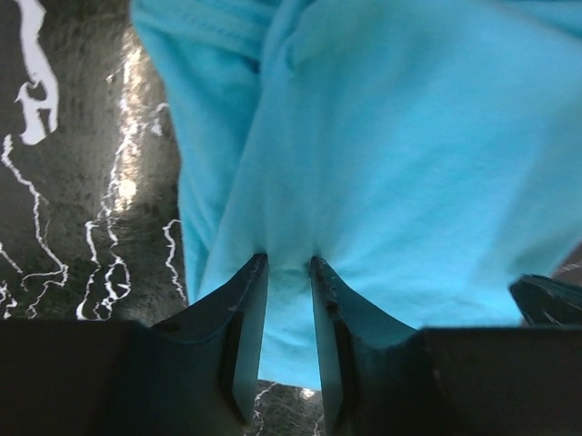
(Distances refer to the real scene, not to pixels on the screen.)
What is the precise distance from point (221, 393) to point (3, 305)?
0.169m

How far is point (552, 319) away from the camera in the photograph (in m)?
0.151

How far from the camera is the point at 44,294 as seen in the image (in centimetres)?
17.2

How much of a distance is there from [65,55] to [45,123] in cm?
2.8

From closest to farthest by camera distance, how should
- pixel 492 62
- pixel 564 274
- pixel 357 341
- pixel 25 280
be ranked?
pixel 357 341, pixel 492 62, pixel 25 280, pixel 564 274

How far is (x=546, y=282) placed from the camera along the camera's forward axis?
159 millimetres

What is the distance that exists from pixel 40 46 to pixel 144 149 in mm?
46

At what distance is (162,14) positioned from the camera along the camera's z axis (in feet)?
0.366

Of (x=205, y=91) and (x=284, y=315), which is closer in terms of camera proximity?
(x=205, y=91)

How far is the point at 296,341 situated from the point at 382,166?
90 mm

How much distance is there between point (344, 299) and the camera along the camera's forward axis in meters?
0.097

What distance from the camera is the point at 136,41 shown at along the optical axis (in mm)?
123

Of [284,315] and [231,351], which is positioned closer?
[231,351]

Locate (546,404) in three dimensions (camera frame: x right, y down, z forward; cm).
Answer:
(2.1, 1.5, 2.9)

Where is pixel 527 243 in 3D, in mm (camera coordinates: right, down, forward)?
(110, 11, 164)

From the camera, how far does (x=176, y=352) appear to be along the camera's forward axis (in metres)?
0.043

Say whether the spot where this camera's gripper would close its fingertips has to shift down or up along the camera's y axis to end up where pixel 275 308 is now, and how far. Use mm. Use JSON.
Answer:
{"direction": "down", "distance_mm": 19}

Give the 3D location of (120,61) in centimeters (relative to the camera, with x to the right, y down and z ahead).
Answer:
(-6.2, -5.7, 12.6)

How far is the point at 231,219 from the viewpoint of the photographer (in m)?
0.134

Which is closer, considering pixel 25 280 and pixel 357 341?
pixel 357 341

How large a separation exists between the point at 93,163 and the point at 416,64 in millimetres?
128

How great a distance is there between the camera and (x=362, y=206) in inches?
5.49

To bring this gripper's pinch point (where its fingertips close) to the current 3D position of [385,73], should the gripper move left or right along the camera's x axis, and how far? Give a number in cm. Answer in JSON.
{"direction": "right", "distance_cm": 3.3}

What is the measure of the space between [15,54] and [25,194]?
0.055 meters

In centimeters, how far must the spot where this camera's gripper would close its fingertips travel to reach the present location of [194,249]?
4.2

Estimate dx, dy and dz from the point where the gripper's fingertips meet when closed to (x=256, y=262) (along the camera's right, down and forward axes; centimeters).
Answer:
(-1.1, -0.4, -1.6)

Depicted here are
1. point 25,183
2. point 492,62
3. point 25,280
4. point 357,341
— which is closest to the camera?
point 357,341
